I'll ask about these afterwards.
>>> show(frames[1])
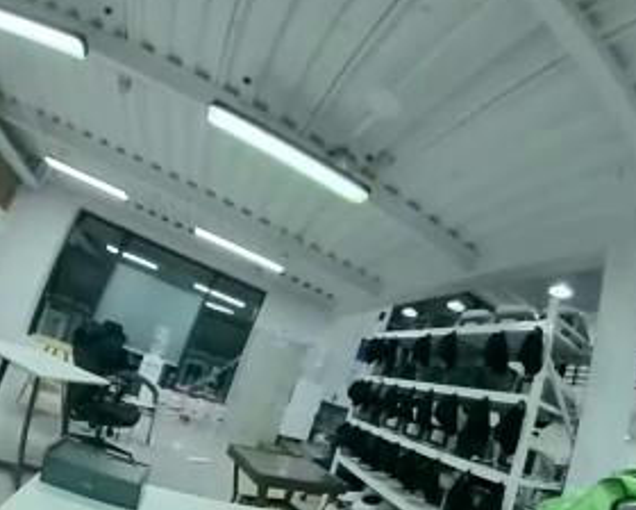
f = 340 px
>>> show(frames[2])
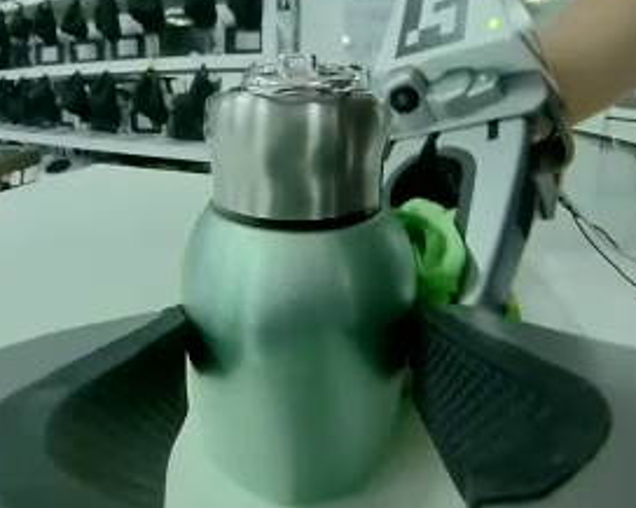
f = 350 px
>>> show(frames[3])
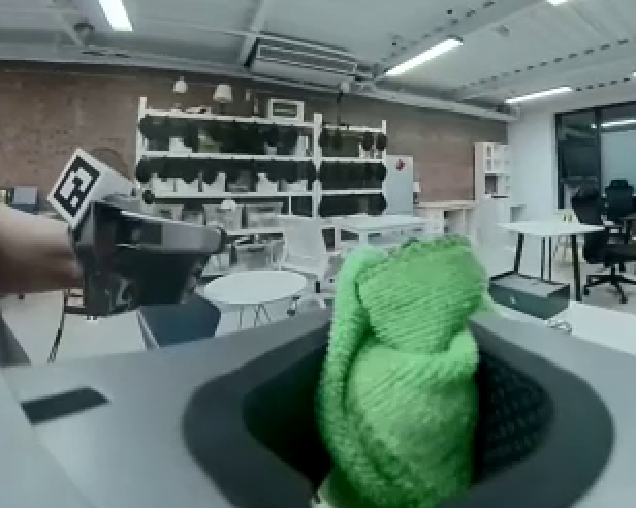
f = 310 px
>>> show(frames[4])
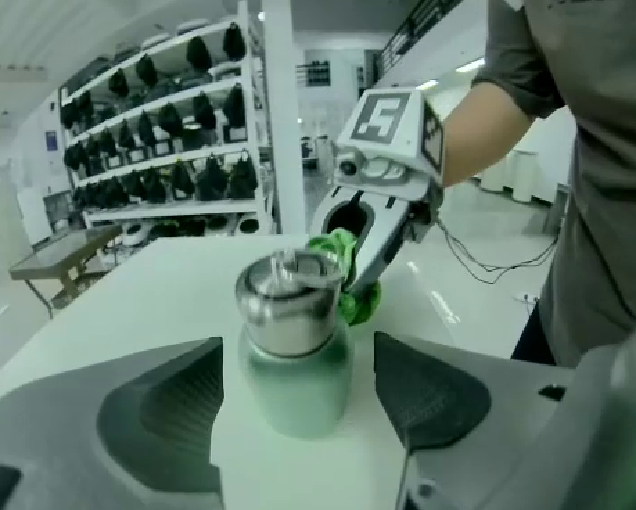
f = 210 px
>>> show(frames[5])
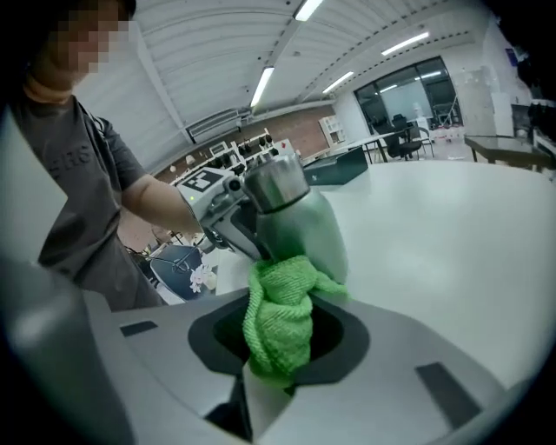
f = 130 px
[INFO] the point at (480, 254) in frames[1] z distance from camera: 3.07 metres
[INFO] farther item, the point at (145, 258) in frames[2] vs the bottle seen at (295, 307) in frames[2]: the point at (145, 258) in frames[2]
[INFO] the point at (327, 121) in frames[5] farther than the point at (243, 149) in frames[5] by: 1.09 metres
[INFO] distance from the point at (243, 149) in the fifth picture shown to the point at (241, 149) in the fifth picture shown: 0.05 metres
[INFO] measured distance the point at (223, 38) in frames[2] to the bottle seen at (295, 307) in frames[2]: 1.69 metres
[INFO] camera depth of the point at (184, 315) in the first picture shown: 5.73 metres
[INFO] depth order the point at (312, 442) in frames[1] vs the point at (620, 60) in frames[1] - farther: the point at (312, 442) in frames[1]
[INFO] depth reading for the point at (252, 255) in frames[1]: 4.88 metres
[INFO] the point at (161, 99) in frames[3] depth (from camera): 3.44 metres
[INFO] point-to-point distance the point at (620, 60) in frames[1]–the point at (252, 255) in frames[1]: 4.42 metres
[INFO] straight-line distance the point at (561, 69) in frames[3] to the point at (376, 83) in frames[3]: 2.84 metres
